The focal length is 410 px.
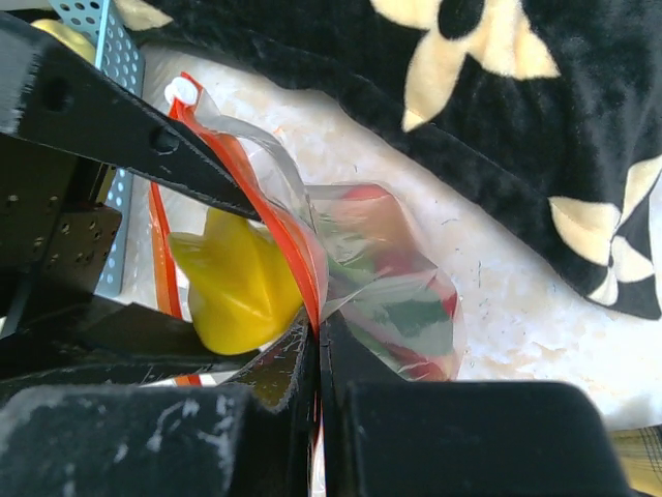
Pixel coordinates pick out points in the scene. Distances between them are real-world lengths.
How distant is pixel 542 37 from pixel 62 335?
309 mm

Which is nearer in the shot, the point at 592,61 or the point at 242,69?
the point at 592,61

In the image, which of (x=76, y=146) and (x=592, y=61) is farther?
(x=592, y=61)

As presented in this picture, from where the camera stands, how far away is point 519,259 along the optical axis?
36.6 centimetres

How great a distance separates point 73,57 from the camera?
0.08 m

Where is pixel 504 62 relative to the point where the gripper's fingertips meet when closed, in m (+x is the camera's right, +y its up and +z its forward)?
(0.119, 0.146, 0.118)

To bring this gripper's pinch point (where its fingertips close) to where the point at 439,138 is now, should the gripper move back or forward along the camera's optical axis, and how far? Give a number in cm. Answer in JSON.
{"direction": "forward", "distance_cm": 17.1}

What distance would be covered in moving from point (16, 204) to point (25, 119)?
3.5 centimetres

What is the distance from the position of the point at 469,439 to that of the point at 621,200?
32.0 cm

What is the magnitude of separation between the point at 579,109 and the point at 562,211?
0.240ft

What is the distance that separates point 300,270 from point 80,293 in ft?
0.33

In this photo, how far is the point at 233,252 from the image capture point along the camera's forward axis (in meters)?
0.15

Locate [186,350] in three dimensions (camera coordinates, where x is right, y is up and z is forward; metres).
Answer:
(-0.056, -0.038, 0.157)

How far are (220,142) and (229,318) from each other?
0.200 ft

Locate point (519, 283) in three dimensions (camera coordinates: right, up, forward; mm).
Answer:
(169, -28, 361)

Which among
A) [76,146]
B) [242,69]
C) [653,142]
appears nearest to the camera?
[76,146]

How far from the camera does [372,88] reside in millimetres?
329

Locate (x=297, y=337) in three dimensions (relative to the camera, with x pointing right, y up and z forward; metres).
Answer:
(-0.009, -0.022, 0.104)

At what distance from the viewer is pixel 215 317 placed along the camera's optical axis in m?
0.14

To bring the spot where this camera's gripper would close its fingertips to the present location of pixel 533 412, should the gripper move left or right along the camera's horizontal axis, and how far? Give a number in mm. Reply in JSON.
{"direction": "right", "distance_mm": 20}

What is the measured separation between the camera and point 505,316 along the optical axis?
0.35 m

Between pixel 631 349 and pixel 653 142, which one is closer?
pixel 653 142

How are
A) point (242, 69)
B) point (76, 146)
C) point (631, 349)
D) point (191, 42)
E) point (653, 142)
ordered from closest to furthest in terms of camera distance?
point (76, 146)
point (653, 142)
point (631, 349)
point (191, 42)
point (242, 69)

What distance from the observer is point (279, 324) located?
0.14 m

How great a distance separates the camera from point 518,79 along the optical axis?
26.9 cm

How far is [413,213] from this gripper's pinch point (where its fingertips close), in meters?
0.25

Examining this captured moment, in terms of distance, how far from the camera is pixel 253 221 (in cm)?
15.5
